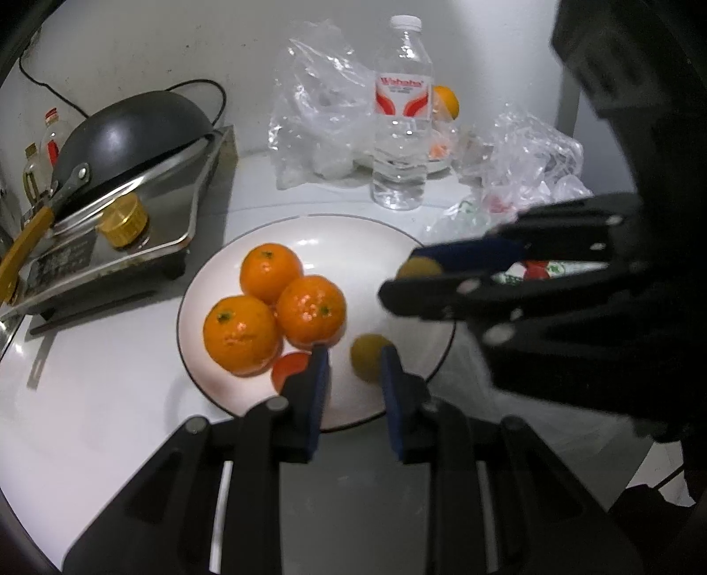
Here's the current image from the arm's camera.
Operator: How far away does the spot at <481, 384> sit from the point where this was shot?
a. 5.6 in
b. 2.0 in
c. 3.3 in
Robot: a.
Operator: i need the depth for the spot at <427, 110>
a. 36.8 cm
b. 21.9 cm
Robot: b.
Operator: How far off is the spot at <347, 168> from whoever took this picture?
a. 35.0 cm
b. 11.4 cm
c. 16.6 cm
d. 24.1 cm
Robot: a.
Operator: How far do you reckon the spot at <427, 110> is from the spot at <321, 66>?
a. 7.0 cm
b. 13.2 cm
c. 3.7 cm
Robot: b.
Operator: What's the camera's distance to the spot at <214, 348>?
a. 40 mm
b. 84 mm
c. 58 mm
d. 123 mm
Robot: d.
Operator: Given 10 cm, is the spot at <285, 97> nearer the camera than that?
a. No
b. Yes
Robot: a.
